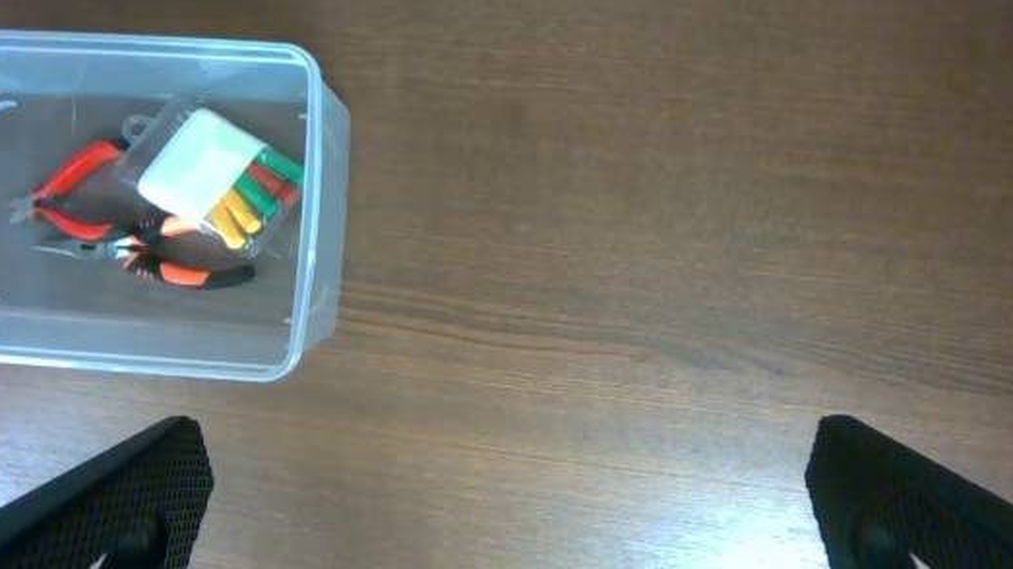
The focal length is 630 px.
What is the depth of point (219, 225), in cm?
40.4
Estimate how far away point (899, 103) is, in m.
0.42
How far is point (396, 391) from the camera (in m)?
0.43
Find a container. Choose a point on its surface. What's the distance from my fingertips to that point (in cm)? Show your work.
Where the fingertips would meet: pixel (498, 449), depth ≈ 9.5 cm
Container: pixel (4, 97), depth ≈ 46.0 cm
Forward = object depth - fingertip depth = 46.0 - 9.5 = 36.5 cm
Right of the fingertips ≈ -36.6 cm
Down from the fingertips ≈ -12.5 cm
Straight-line distance = √(forward² + right² + down²) = √(36.5² + (-36.6)² + (-12.5)²) = 53.2 cm
